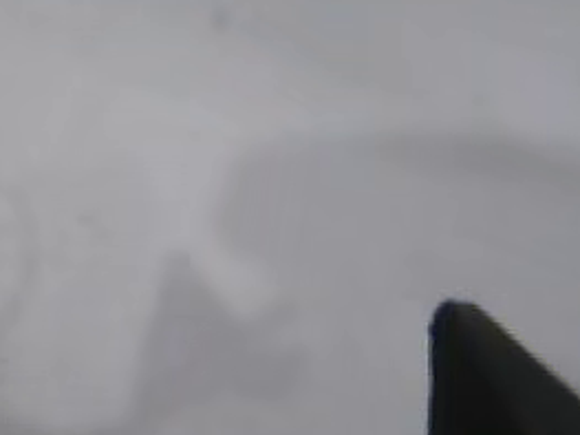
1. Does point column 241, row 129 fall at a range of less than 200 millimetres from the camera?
Nope.
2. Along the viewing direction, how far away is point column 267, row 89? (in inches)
9.5 inches.
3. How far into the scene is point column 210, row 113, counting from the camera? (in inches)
9.5 inches.
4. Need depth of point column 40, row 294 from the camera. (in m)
0.242 metres.
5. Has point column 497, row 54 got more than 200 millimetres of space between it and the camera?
Yep.
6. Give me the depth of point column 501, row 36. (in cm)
23.7 centimetres.
